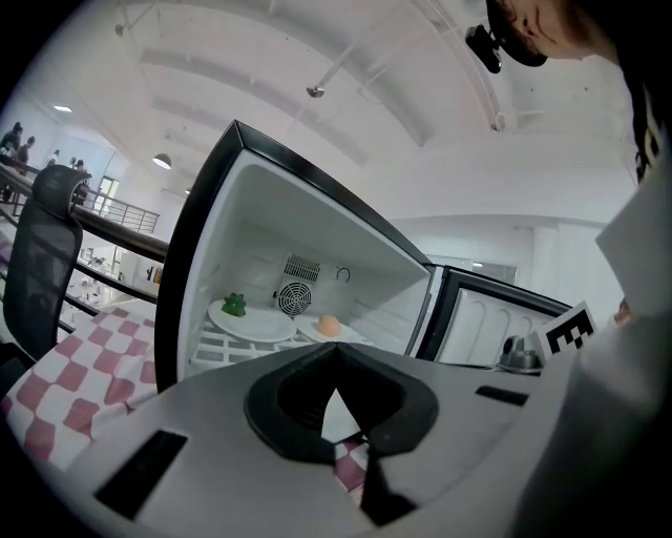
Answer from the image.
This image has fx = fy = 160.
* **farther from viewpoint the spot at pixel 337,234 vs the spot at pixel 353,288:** The spot at pixel 353,288.
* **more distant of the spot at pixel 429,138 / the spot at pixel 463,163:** The spot at pixel 429,138.
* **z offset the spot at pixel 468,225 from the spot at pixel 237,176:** 143 cm.
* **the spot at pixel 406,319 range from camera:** 32 cm.
